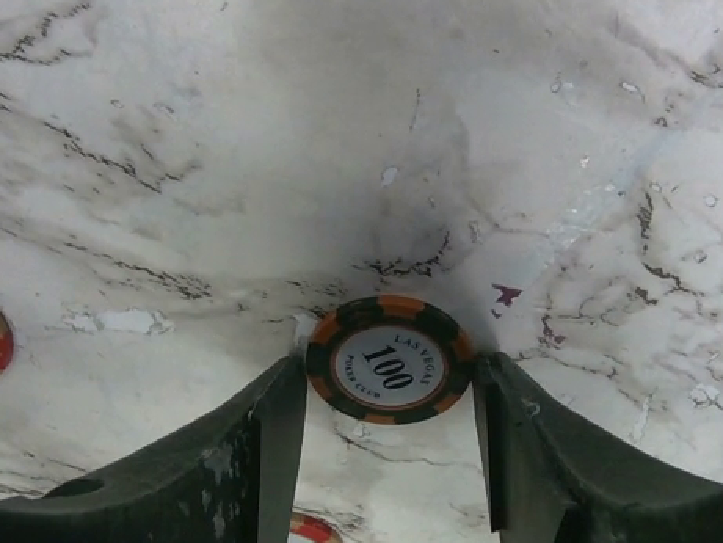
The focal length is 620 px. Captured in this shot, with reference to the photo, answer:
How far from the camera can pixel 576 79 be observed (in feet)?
0.35

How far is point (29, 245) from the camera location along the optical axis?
0.14m

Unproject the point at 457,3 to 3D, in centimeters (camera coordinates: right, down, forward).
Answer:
(1.6, -4.4, 10.2)

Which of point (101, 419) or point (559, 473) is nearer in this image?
point (559, 473)

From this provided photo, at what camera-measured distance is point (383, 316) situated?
0.455 ft

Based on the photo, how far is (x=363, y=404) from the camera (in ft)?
0.50

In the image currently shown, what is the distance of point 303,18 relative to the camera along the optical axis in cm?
10.6

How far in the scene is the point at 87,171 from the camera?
0.13m

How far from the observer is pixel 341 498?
0.18 meters

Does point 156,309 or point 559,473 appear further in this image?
point 156,309

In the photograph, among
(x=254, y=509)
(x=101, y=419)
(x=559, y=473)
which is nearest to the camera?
(x=559, y=473)

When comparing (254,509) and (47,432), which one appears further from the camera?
(47,432)

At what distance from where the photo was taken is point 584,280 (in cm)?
13.1

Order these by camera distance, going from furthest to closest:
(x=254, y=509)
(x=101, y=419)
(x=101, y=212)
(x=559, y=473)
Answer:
(x=101, y=419) > (x=101, y=212) > (x=254, y=509) > (x=559, y=473)

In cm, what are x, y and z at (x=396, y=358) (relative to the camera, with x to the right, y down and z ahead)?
(0.8, 2.0, 14.2)

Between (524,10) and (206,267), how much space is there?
0.272 feet

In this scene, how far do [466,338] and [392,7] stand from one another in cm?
7.4

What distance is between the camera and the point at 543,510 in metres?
0.07

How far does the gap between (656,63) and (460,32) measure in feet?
0.12

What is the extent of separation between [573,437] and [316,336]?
0.230ft

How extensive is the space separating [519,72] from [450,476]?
115 millimetres

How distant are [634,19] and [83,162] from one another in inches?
4.15

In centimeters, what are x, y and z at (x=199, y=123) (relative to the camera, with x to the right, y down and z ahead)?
(-3.0, -2.8, 11.9)
